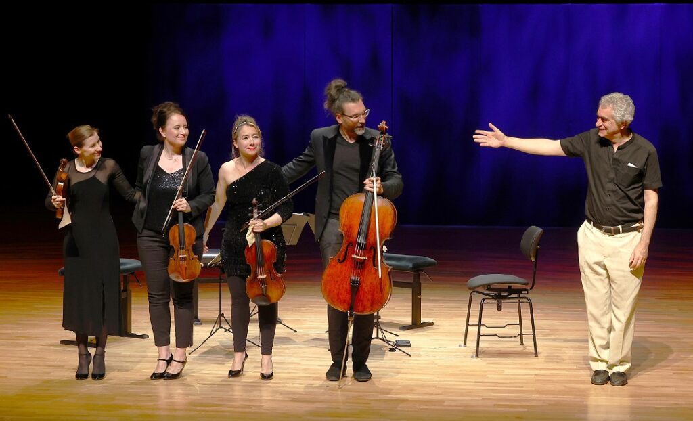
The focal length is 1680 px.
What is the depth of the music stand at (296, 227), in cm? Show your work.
Edges: (281, 229), (314, 229)
Real size ≈ 20.6 cm
Size in pixels = 314 − 281 = 33 px
Depth = focal length × real size ÷ size in pixels = 1680 × 20.6 ÷ 33 = 1048.7 cm
